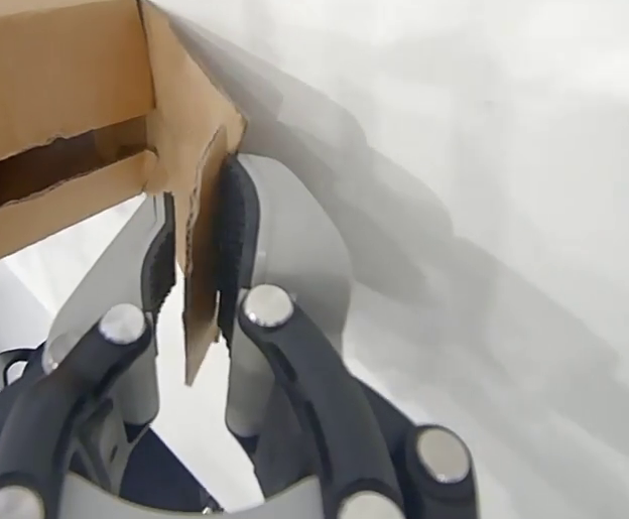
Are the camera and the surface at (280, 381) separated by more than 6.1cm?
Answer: Yes
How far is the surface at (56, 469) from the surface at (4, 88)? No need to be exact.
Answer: 10cm
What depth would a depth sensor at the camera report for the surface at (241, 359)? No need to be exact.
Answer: 9cm
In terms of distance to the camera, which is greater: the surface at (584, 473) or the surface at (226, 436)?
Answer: The surface at (226, 436)
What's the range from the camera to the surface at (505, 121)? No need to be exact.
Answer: 8cm
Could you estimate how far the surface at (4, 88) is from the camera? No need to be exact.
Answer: 11cm
